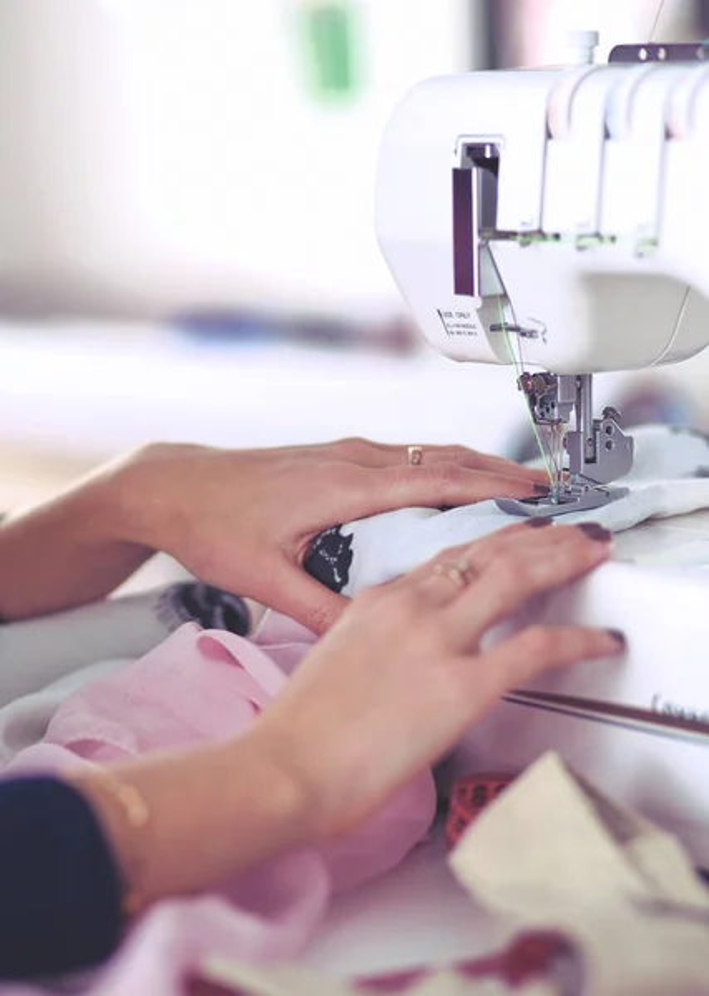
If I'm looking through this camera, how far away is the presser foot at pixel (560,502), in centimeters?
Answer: Approximately 75.0 cm.
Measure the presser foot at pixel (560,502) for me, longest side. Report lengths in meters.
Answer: It's about 0.042 m long.
